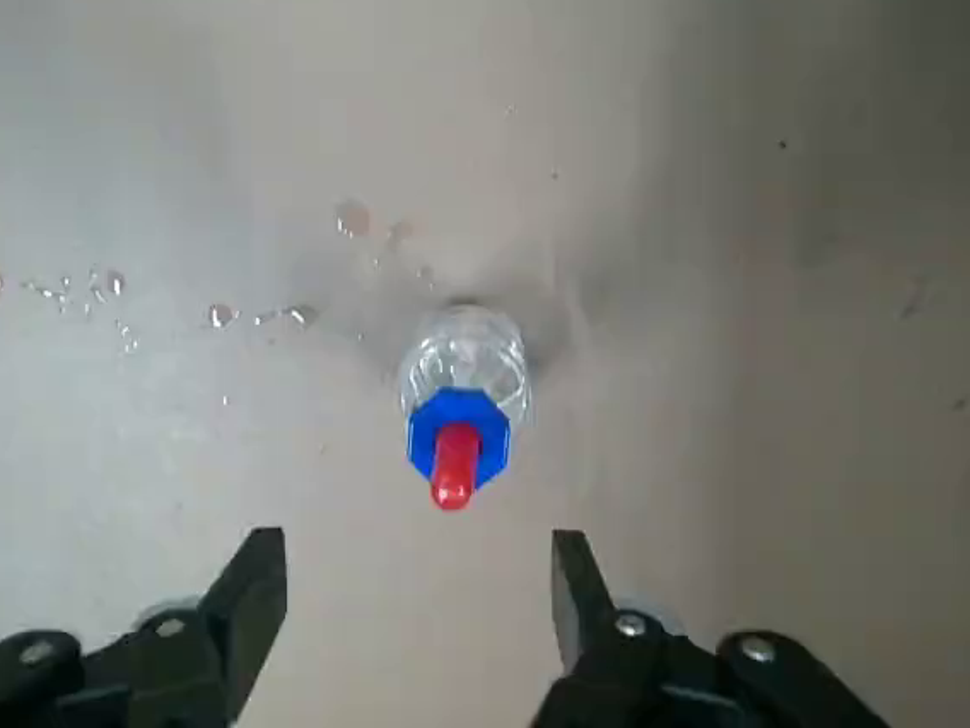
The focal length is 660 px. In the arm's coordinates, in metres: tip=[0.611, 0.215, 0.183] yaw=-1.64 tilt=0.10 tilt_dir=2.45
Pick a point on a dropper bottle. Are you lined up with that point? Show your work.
Dropper bottle: pixel (461, 385)
Going straight down, the gripper lands at: (441, 459)
Gap right in the picture ≈ 0.004 m
Gap up in the picture ≈ 0.013 m
Picture right, in the arm's axes = (cos(yaw), sin(yaw)) = (cos(-1.64), sin(-1.64)) = (-0.069, -0.998)
Picture up, in the arm's axes = (-sin(yaw), cos(yaw)) = (0.998, -0.069)
Move = gap right × picture right + gap up × picture up = 0.004 × (-0.069, -0.998) + 0.013 × (0.998, -0.069) = (0.013, -0.005) m
Goal = tip + move = (0.611, 0.215) + (0.013, -0.005) = (0.624, 0.210) m
Length of the move = √(0.013² + (-0.005)²) = 0.014 m
Lined up (within 0.02 m)? 0.014 < 0.02, so yes
